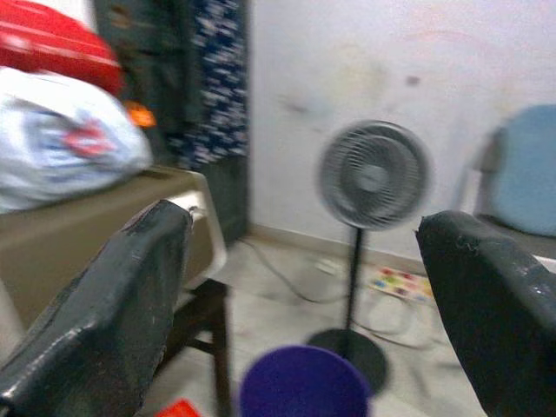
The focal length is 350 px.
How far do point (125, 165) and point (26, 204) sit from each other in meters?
0.174

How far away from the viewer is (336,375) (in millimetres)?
808

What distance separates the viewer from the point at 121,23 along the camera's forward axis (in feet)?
3.319

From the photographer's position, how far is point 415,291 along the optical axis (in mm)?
1493

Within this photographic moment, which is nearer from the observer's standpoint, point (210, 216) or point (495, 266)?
point (495, 266)

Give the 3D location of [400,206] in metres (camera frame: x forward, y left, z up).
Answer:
(0.813, -0.282, 0.000)

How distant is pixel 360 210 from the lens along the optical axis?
844mm

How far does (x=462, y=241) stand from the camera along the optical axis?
0.258 ft

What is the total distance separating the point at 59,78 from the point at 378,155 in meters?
0.660

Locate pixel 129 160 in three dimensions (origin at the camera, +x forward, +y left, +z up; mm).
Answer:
(671, 283, 87)

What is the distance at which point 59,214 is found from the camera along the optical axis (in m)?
0.512

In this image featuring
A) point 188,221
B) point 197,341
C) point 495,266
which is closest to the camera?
point 495,266

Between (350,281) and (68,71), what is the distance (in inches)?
33.28

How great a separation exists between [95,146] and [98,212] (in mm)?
159

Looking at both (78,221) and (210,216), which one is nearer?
(78,221)

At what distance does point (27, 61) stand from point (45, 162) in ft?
0.683

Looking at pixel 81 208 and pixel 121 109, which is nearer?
pixel 81 208

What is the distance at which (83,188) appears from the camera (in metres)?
0.607

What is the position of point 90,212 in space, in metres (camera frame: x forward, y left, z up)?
(0.506, 0.268, -0.009)

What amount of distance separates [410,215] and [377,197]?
0.273 ft

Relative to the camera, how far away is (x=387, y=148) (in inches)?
31.66

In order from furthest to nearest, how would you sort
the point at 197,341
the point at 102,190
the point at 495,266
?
the point at 197,341 → the point at 102,190 → the point at 495,266

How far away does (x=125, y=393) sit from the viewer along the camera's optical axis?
0.214 feet
